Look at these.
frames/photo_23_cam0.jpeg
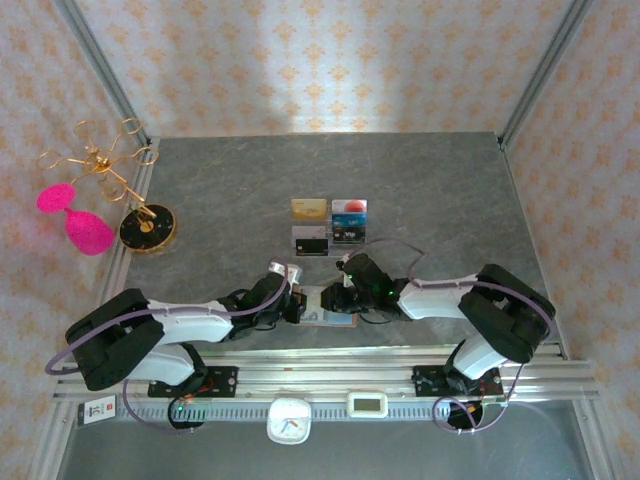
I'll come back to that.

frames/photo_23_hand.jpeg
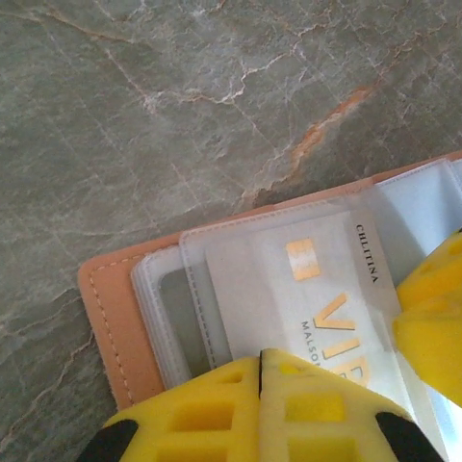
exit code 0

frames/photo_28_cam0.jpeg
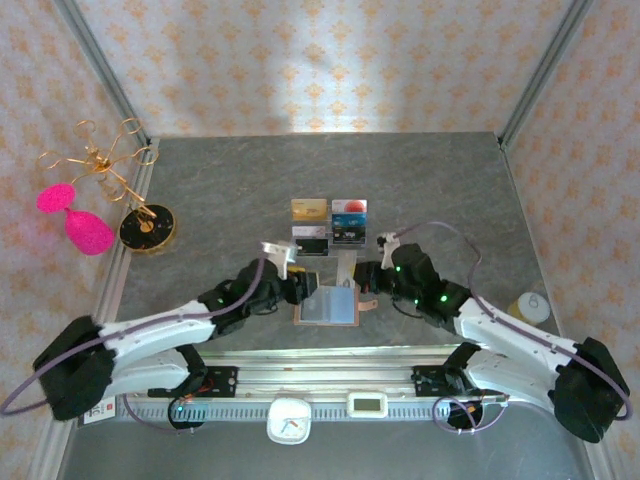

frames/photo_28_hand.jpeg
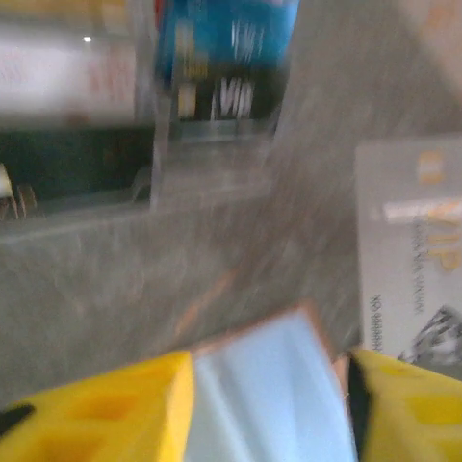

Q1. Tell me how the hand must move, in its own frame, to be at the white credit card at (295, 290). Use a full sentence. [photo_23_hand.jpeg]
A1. The arm brings its fingertips to the white credit card at (295, 290) by translating the gripper 0.8 cm right, 1.2 cm up and 1.8 cm forward.

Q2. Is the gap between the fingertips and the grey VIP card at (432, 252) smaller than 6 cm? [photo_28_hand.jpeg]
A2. No.

